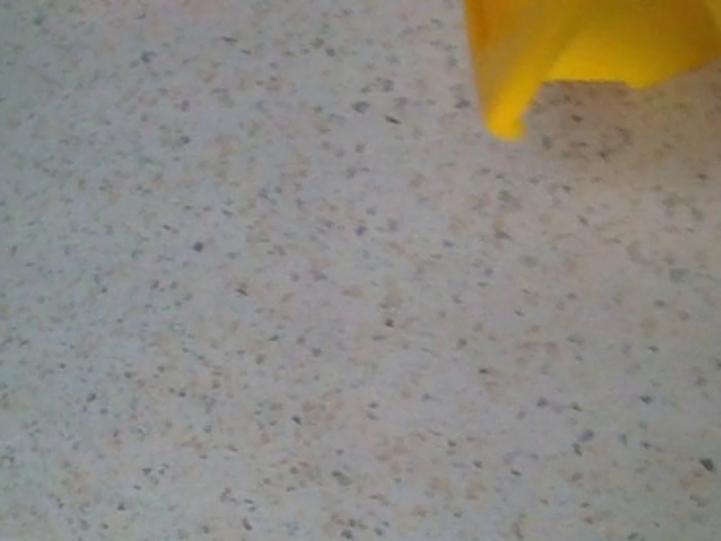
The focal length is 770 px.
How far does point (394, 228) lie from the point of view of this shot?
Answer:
Looks like 8.1 in.
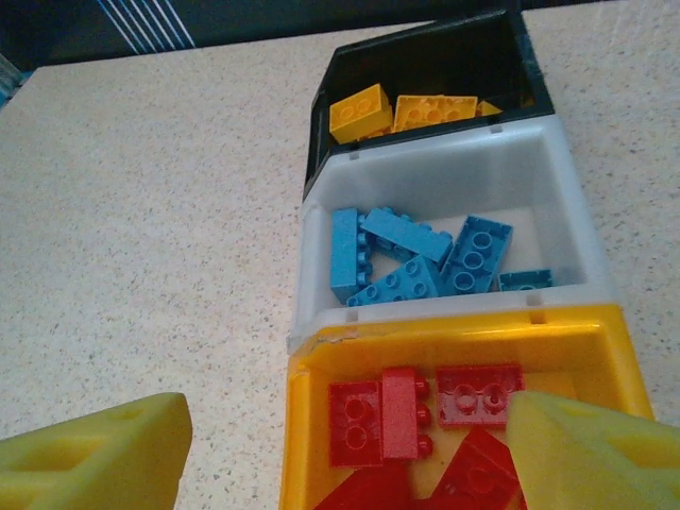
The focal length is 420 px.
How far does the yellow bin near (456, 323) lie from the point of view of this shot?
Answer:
Looks like 7.9 in.
